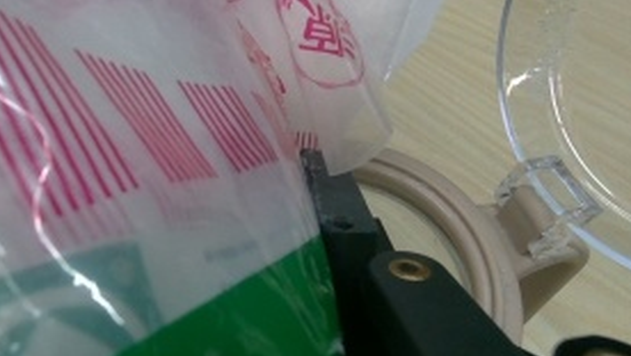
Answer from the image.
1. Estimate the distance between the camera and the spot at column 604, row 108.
In camera coordinates, the spot at column 604, row 108 has a depth of 29 cm.
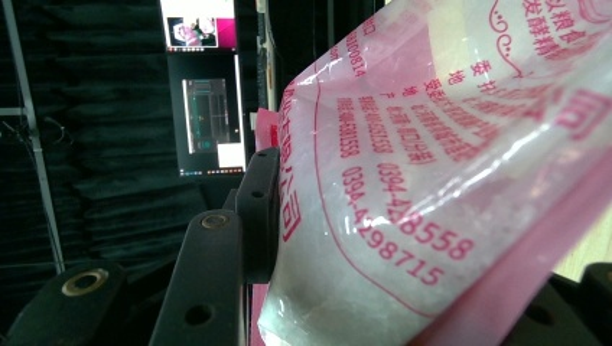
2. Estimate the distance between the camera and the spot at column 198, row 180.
In camera coordinates, the spot at column 198, row 180 has a depth of 190 cm.
